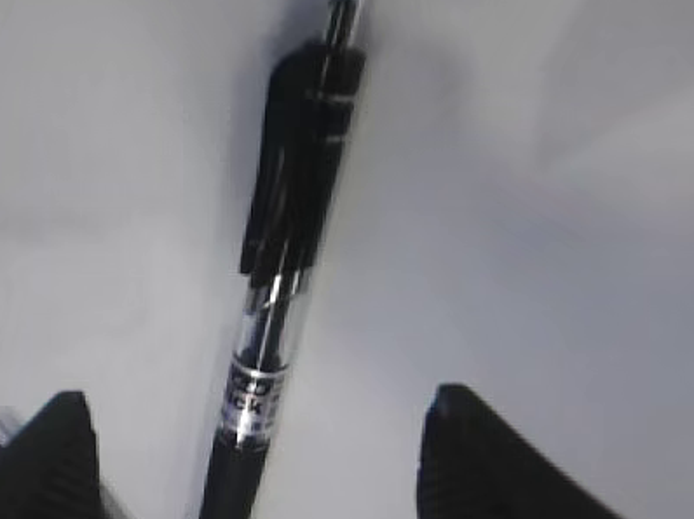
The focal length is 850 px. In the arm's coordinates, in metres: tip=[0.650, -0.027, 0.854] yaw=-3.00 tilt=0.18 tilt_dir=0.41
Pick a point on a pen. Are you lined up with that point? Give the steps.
Pen: at (312, 84)
Spot straight below the gripper: (290, 255)
Gap right in the picture ≈ 0.003 m
Gap up in the picture ≈ 0.033 m
Picture right, in the arm's axes = (cos(yaw), sin(yaw)) = (cos(-3.00), sin(-3.00)) = (-0.990, -0.141)
Picture up, in the arm's axes = (-sin(yaw), cos(yaw)) = (0.141, -0.990)
Move = gap right * picture right + gap up * picture up = 0.003 * (-0.990, -0.141) + 0.033 * (0.141, -0.990) = (0.002, -0.033) m
Target = tip + move = (0.650, -0.027) + (0.002, -0.033) = (0.652, -0.060) m
Distance to move = sqrt(0.002^2 + (-0.033)^2) = 0.033 m
Lined up (within 0.02 m)? 0.033 >= 0.02, so no
